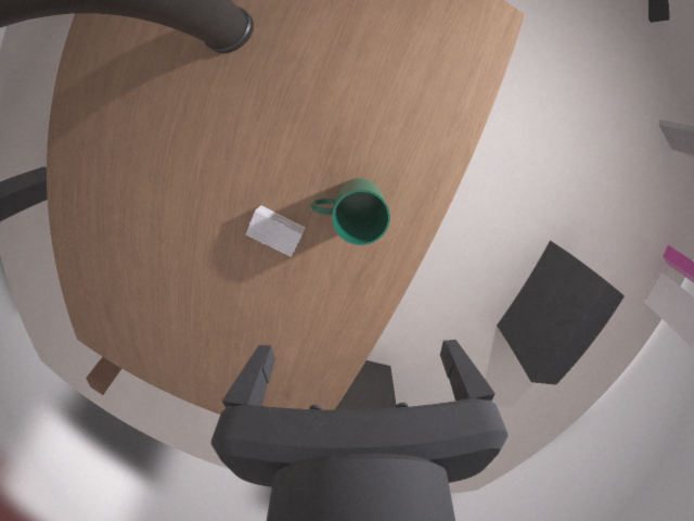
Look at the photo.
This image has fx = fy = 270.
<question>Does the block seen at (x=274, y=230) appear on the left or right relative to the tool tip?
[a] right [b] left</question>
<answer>b</answer>
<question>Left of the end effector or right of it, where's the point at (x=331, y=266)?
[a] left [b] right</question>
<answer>a</answer>
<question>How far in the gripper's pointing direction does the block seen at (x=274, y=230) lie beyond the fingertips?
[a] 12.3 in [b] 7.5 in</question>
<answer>a</answer>
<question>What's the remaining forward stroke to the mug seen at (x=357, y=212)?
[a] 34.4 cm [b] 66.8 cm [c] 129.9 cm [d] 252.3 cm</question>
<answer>a</answer>
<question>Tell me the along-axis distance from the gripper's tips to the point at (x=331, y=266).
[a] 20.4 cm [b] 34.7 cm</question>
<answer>b</answer>
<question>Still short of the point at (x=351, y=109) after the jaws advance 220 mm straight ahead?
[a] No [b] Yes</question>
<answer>b</answer>
